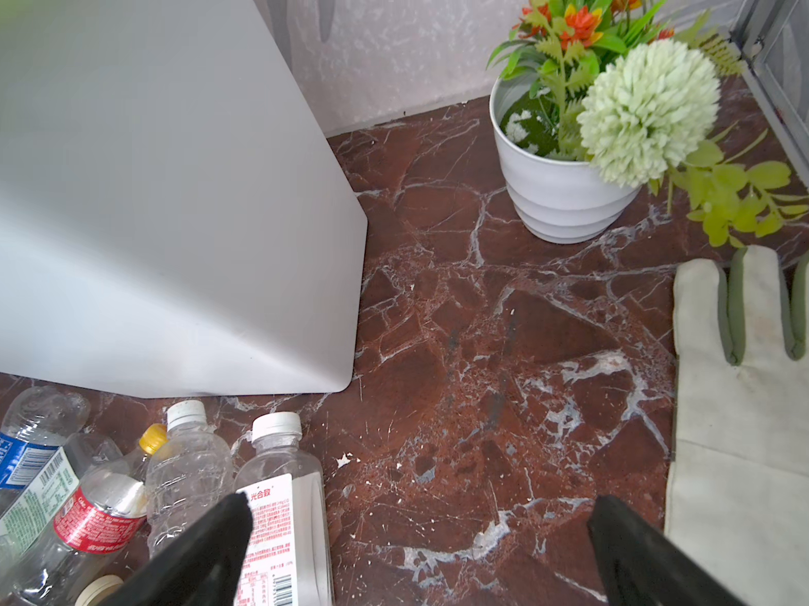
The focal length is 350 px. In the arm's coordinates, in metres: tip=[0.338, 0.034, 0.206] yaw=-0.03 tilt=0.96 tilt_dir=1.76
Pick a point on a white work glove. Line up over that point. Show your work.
White work glove: pixel (794, 505)
Going straight down, the gripper lands at: (487, 501)
Error right in the image ~ 0.185 m
Error up in the image ~ -0.001 m
Image right, in the arm's axes = (cos(yaw), sin(yaw)) = (cos(-0.03), sin(-0.03)) = (1.000, -0.030)
Image up, in the arm's axes = (-sin(yaw), cos(yaw)) = (0.030, 1.000)
Move = error right * image right + error up * image up = 0.185 * (1.000, -0.030) + (-0.001) * (0.030, 1.000) = (0.185, -0.007) m
New position = tip + move = (0.338, 0.034) + (0.185, -0.007) = (0.523, 0.027) m
Length of the move = sqrt(0.185**2 + (-0.007)**2) = 0.185 m
Lined up before the move (within 0.02 m)? 0.185 >= 0.02, so no
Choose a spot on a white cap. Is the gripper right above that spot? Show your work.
White cap: pixel (272, 423)
Going straight down, the gripper lands at: (487, 501)
Error right in the image ~ -0.170 m
Error up in the image ~ 0.056 m
Image right, in the arm's axes = (cos(yaw), sin(yaw)) = (cos(-0.03), sin(-0.03)) = (1.000, -0.030)
Image up, in the arm's axes = (-sin(yaw), cos(yaw)) = (0.030, 1.000)
Move = error right * image right + error up * image up = -0.170 * (1.000, -0.030) + 0.056 * (0.030, 1.000) = (-0.168, 0.061) m
New position = tip + move = (0.338, 0.034) + (-0.168, 0.061) = (0.170, 0.095) m
Length of the move = sqrt((-0.168)**2 + 0.061**2) = 0.179 m
Lined up (within 0.02 m)? 0.179 >= 0.02, so no
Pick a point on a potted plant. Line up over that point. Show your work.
Potted plant: pixel (605, 93)
Going straight down, the gripper lands at: (487, 501)
Error right in the image ~ 0.095 m
Error up in the image ~ 0.180 m
Image right, in the arm's axes = (cos(yaw), sin(yaw)) = (cos(-0.03), sin(-0.03)) = (1.000, -0.030)
Image up, in the arm's axes = (-sin(yaw), cos(yaw)) = (0.030, 1.000)
Move = error right * image right + error up * image up = 0.095 * (1.000, -0.030) + 0.180 * (0.030, 1.000) = (0.100, 0.177) m
New position = tip + move = (0.338, 0.034) + (0.100, 0.177) = (0.438, 0.211) m
Length of the move = sqrt(0.100**2 + 0.177**2) = 0.203 m
Lined up before the move (within 0.02 m)? 0.203 >= 0.02, so no
